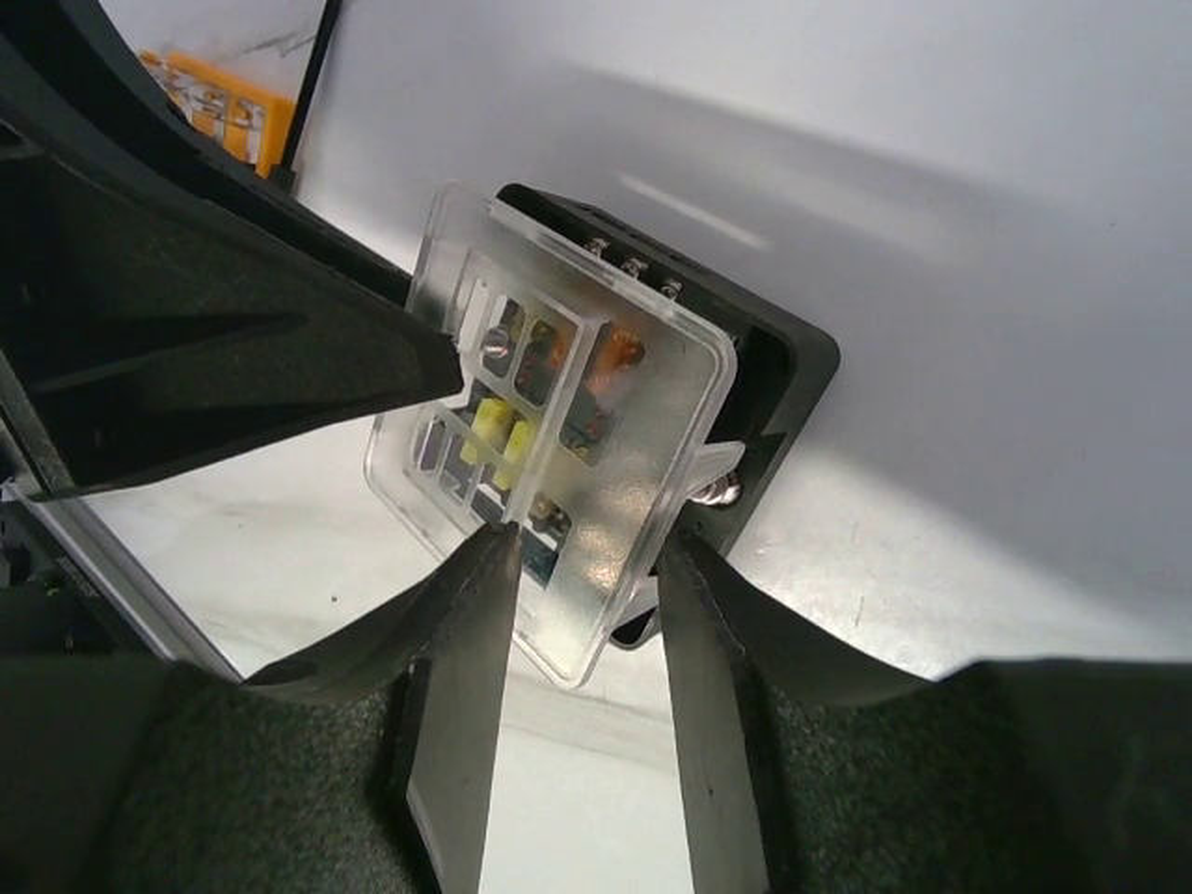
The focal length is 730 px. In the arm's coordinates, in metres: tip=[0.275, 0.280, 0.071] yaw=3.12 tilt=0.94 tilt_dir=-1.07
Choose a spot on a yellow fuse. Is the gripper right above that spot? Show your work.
Yellow fuse: at (494, 414)
Going straight down, the gripper lands at: (580, 538)
Gap right in the image ≈ -0.026 m
Gap up in the image ≈ 0.024 m
Image right, in the arm's axes = (cos(yaw), sin(yaw)) = (cos(3.12), sin(3.12)) = (-1.000, 0.022)
Image up, in the arm's axes = (-sin(yaw), cos(yaw)) = (-0.022, -1.000)
Move = gap right * image right + gap up * image up = -0.026 * (-1.000, 0.022) + 0.024 * (-0.022, -1.000) = (0.025, -0.025) m
Goal = tip + move = (0.275, 0.280) + (0.025, -0.025) = (0.300, 0.255) m
Length of the move = sqrt(0.025^2 + (-0.025)^2) = 0.035 m
Lined up (within 0.02 m)? 0.035 >= 0.02, so no
